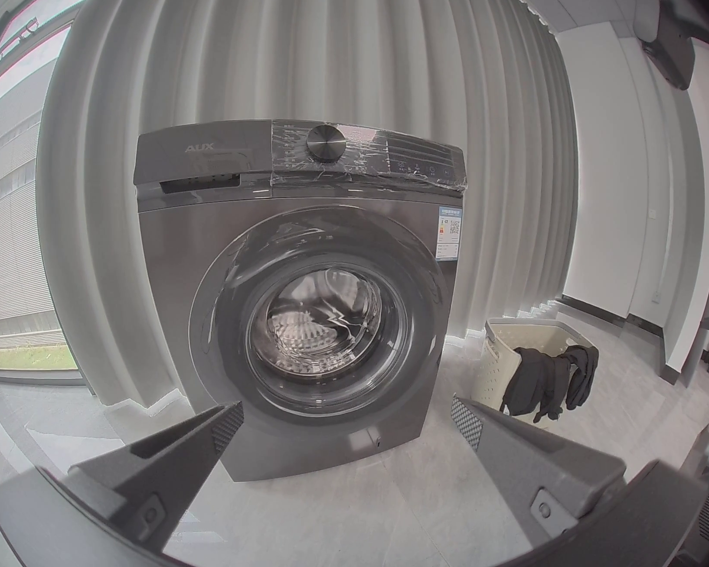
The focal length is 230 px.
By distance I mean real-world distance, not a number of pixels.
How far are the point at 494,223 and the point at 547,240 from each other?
29.94 inches

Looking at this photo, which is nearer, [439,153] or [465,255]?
[439,153]

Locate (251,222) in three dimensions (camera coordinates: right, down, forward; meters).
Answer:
(-0.150, -0.091, 0.307)

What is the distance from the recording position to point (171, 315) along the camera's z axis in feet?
0.982

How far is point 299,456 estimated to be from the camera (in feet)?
1.567

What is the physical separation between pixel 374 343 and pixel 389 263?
20.8cm

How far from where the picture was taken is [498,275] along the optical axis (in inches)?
51.28

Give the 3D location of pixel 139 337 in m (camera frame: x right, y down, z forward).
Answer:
(-0.779, 0.193, 0.598)

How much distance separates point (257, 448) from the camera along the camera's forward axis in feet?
1.404

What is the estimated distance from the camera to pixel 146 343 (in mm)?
623

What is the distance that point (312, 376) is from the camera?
0.487 m

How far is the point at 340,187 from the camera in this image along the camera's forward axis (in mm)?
335

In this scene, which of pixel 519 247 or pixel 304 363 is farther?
pixel 519 247

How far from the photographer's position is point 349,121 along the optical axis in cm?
73.5

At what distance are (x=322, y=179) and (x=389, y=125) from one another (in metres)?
0.625

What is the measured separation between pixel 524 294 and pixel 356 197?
69.90 inches

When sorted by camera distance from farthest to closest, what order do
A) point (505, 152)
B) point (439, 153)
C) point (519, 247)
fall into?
point (519, 247) → point (505, 152) → point (439, 153)

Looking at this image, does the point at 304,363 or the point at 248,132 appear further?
the point at 304,363

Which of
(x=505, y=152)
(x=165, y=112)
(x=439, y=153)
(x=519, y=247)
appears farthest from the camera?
(x=519, y=247)

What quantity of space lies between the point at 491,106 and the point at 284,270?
1.373 meters

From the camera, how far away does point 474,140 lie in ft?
3.101

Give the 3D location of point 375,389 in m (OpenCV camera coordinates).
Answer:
(0.047, 0.227, 0.454)

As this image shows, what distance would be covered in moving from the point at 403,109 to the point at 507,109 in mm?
712
